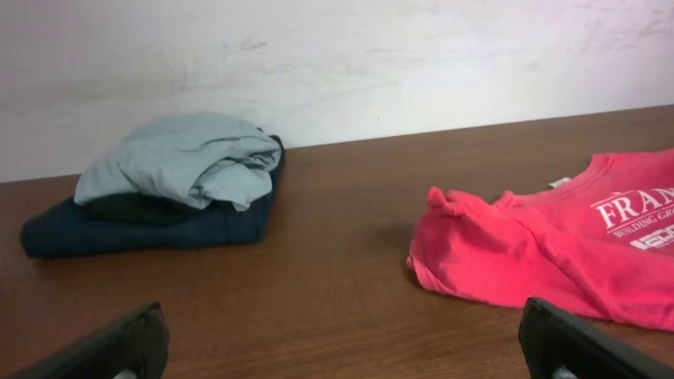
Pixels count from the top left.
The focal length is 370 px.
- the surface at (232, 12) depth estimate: 531 mm
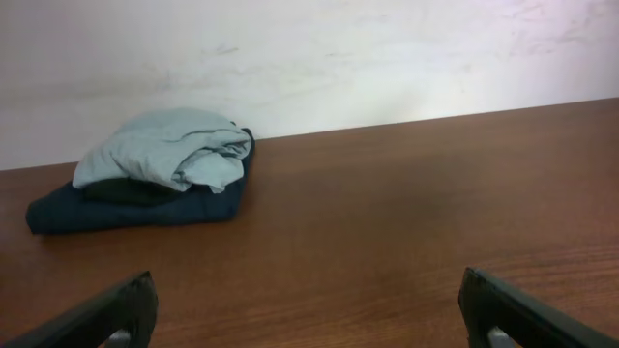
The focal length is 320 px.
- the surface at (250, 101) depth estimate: 595 mm
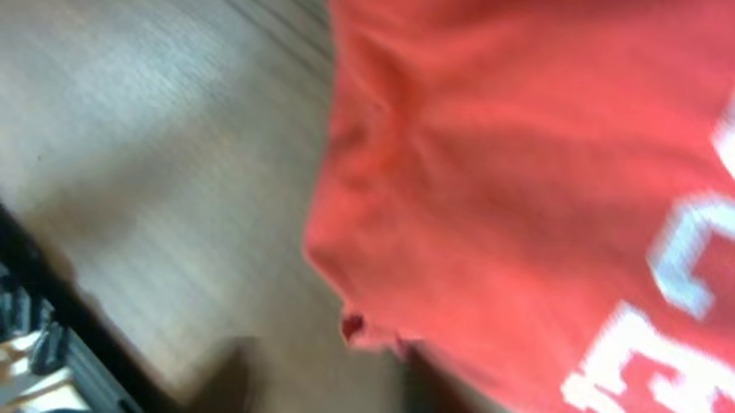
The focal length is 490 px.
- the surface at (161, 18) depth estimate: 262 mm
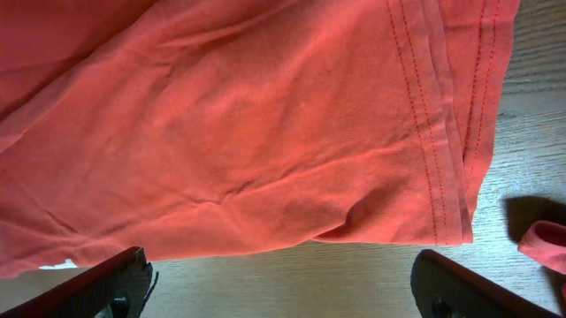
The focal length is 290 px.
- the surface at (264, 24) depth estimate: 164 mm
